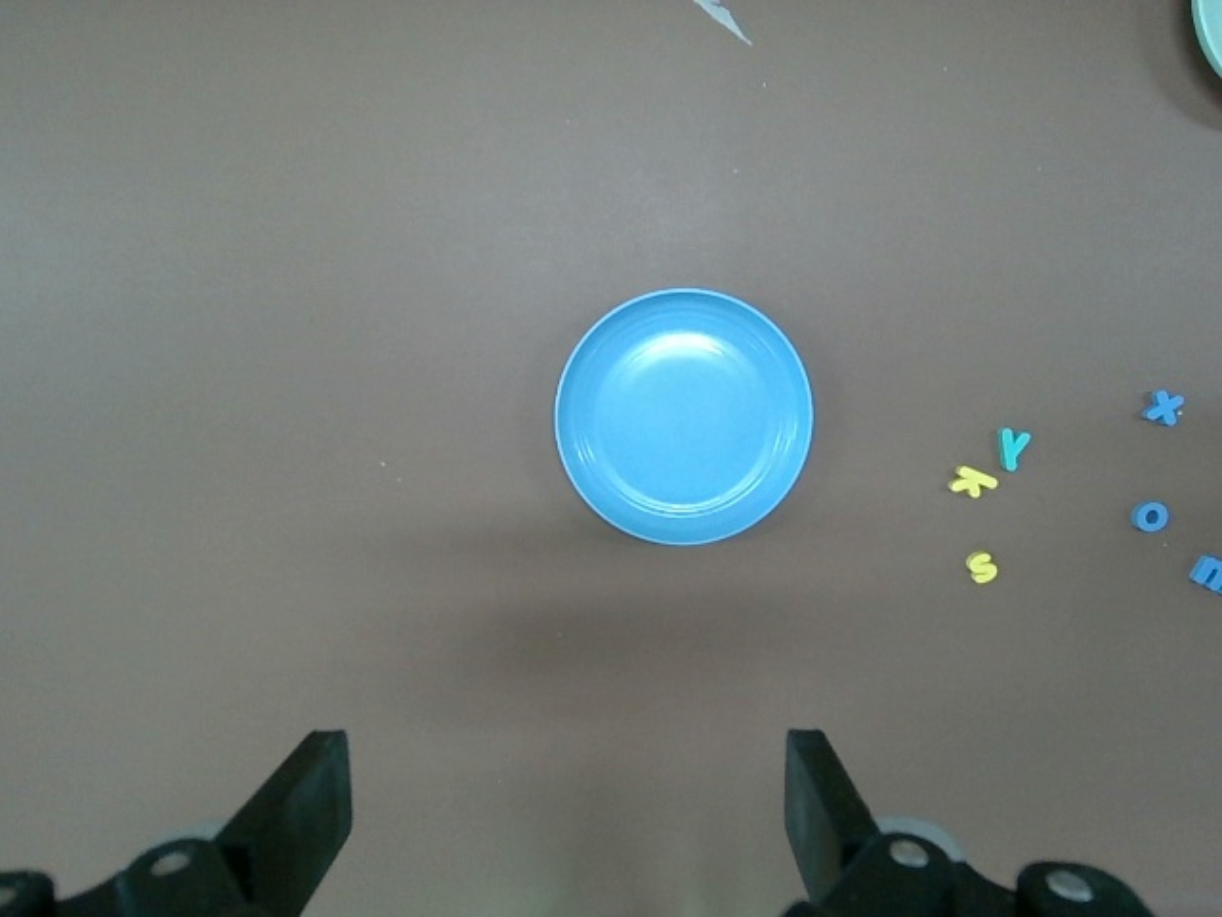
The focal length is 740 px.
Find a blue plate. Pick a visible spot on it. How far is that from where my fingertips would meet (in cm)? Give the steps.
Where the fingertips would meet: pixel (570, 746), depth ≈ 16.4 cm
Blue plate: pixel (684, 405), depth ≈ 58.4 cm
Ahead = object depth − fingertip depth = 58.4 − 16.4 = 42.0 cm
Right of the fingertips ≈ 6.3 cm
Down from the fingertips ≈ -11.0 cm
Straight-line distance = √(ahead² + right² + down²) = √(42.0² + 6.3² + (-11.0)²) = 43.9 cm
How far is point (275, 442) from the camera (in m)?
0.597
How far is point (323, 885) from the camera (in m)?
0.655
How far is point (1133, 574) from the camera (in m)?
0.610
